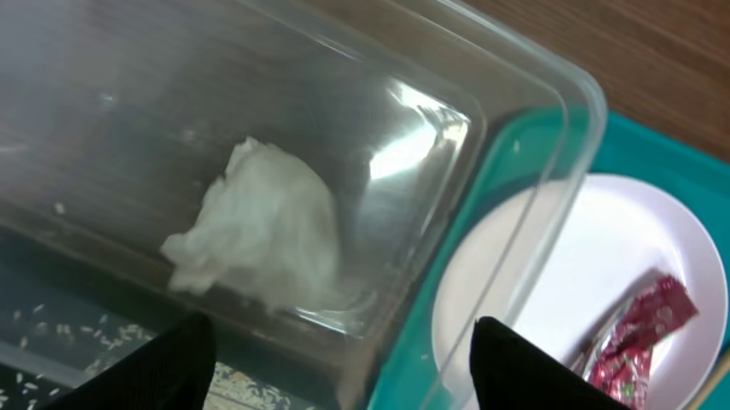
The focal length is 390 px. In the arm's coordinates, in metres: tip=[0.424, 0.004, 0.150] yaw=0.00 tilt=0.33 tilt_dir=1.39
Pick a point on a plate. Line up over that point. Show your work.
Plate: at (631, 235)
Going straight down, the gripper lands at: (328, 216)
Gap right in the image ≈ 0.197 m
Gap up in the image ≈ -0.012 m
Image right, in the arm's axes = (cos(yaw), sin(yaw)) = (cos(0.00), sin(0.00)) = (1.000, 0.000)
Image up, in the arm's axes = (-sin(yaw), cos(yaw)) = (0.000, 1.000)
Move = gap right × image right + gap up × image up = 0.197 × (1.000, 0.000) + (-0.012) × (0.000, 1.000) = (0.197, -0.012) m
New position = tip + move = (0.424, 0.004) + (0.197, -0.012) = (0.621, -0.008) m
Length of the move = √(0.197² + (-0.012)²) = 0.197 m
Lined up already (within 0.02 m)? 0.197 ≥ 0.02, so no
